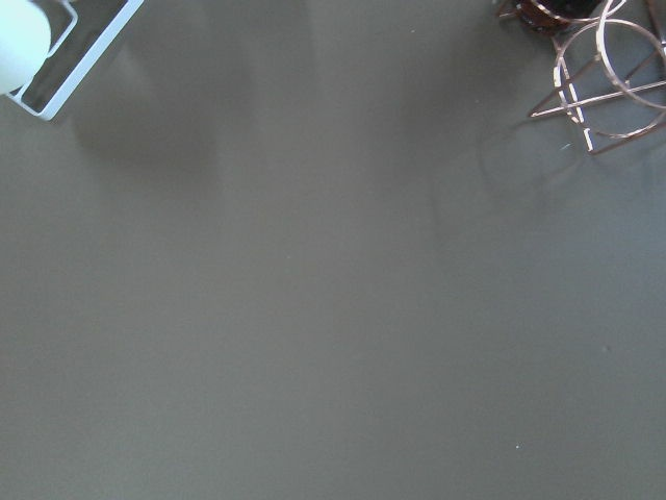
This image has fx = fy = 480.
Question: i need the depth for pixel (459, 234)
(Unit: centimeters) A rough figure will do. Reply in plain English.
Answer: In camera coordinates, pixel (459, 234) has a depth of 40 centimeters.

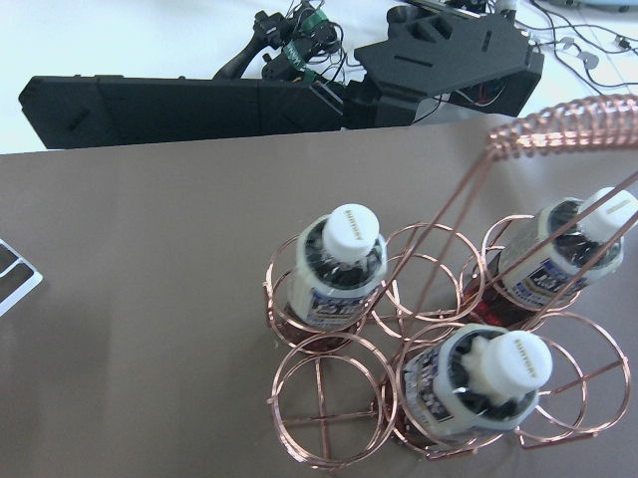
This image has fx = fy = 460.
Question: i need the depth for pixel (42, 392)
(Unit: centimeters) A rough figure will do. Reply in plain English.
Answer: In camera coordinates, pixel (42, 392) has a depth of 42 centimeters.

